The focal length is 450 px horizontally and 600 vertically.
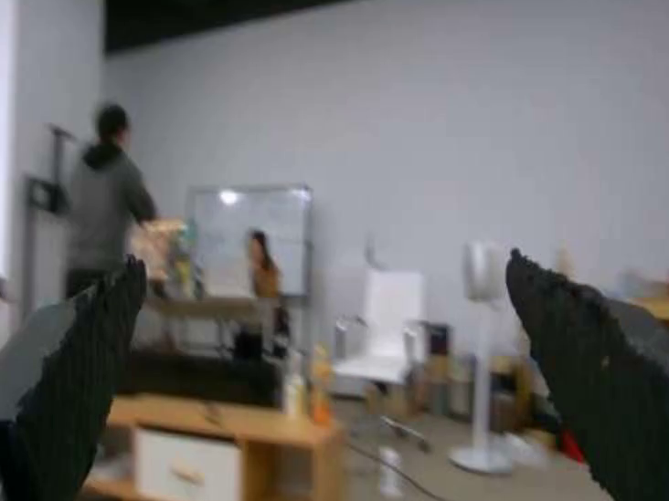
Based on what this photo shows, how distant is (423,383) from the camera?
381.9 cm

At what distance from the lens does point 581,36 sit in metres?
4.235

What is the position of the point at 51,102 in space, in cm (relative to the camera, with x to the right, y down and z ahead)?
(-257.9, -101.8, 386.7)

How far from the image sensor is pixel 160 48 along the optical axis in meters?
5.378

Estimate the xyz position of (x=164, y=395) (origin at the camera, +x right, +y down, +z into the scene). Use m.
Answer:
(-0.769, 0.495, 1.937)

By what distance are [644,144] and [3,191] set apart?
5.399 metres

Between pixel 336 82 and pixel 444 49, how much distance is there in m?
1.090

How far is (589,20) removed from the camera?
4229 millimetres

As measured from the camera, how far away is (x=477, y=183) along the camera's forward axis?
4.357 m

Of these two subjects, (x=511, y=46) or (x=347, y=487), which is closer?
(x=347, y=487)

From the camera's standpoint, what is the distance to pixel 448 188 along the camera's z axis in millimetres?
4416

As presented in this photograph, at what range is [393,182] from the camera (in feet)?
14.943

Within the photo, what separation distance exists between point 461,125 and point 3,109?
4.102 metres

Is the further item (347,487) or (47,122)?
(47,122)

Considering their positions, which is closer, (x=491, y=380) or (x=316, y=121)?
(x=491, y=380)

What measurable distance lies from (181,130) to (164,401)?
152.30 inches

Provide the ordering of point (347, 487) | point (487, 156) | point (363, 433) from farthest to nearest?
point (487, 156), point (363, 433), point (347, 487)

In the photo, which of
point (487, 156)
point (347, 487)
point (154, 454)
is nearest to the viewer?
point (154, 454)

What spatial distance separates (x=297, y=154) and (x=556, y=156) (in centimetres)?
247.2

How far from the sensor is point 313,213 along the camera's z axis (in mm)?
4749

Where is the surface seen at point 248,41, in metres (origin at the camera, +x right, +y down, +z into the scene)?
(-0.990, -1.790, 5.075)

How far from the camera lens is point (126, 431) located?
1861 millimetres

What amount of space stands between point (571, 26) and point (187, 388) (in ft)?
13.560
